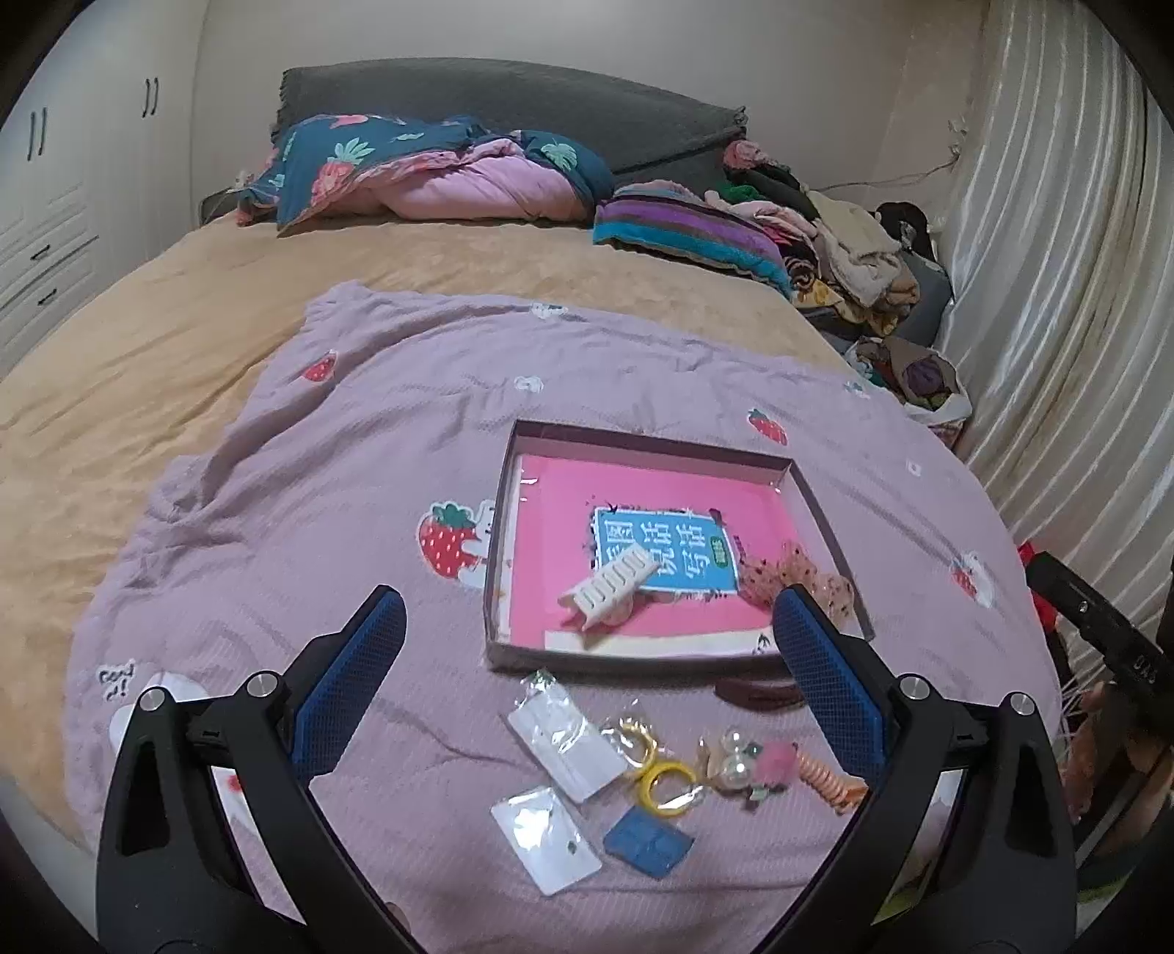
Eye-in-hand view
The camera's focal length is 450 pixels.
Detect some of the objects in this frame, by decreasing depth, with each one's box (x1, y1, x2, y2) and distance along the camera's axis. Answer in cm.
clothes pile: [706, 140, 950, 352], 144.5 cm
striped pillow: [593, 181, 793, 299], 109.0 cm
teal floral blanket: [238, 114, 613, 229], 83.8 cm
shallow pink box: [484, 420, 853, 675], 41.4 cm
yellow hair tie: [618, 718, 660, 779], 25.0 cm
white card: [507, 682, 628, 804], 22.5 cm
orange coiled hair tie: [797, 750, 868, 814], 21.9 cm
yellow hair tie: [638, 761, 698, 818], 21.7 cm
white card: [491, 787, 602, 896], 19.4 cm

